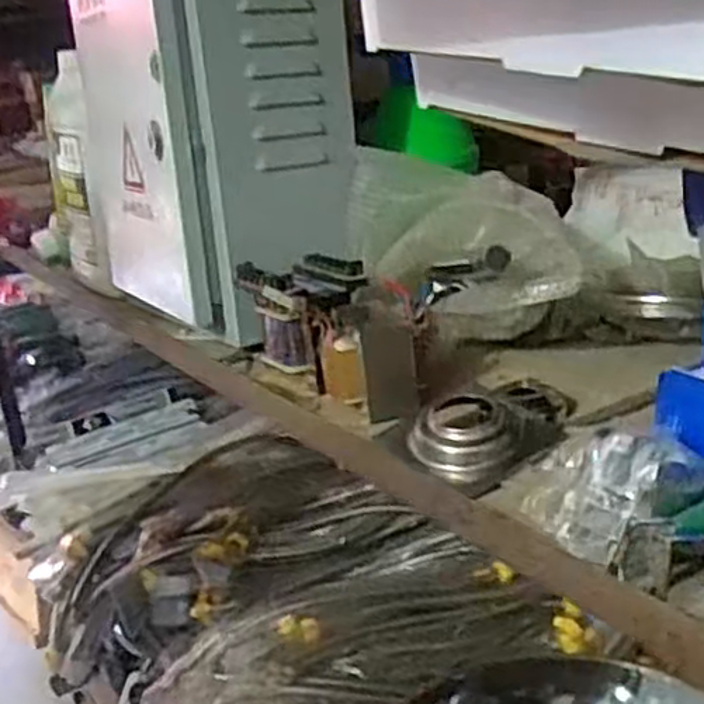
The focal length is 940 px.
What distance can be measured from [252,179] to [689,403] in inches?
18.25

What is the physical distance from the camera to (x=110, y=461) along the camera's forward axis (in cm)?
186.7

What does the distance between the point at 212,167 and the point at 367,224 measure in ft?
0.501

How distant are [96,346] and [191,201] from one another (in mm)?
1905

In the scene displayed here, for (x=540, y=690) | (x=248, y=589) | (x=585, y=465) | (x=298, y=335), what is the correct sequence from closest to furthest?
(x=585, y=465) < (x=298, y=335) < (x=540, y=690) < (x=248, y=589)

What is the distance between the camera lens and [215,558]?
54.49 inches

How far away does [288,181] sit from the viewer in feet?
2.938

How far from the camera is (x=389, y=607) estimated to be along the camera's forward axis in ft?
3.927

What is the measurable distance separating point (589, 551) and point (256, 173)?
1.670 ft

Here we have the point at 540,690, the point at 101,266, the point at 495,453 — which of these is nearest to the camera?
the point at 495,453

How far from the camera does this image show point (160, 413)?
202.8 cm

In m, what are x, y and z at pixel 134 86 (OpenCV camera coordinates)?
(-0.203, -0.248, 0.892)

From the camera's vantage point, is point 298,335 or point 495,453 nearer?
point 495,453

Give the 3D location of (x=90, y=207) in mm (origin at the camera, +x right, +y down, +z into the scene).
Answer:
(-304, -169, 1117)

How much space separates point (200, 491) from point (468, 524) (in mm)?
1130

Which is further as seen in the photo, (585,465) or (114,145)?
(114,145)

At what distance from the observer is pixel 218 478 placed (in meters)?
1.670

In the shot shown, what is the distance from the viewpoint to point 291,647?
3.702 ft

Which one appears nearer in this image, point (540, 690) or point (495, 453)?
point (495, 453)

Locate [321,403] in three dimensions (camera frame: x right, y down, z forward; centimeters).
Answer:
(-2.5, 4.2, 77.1)

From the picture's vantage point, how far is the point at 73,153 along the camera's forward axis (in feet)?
3.670

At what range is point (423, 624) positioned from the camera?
1177mm

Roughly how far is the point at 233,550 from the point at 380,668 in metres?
0.365
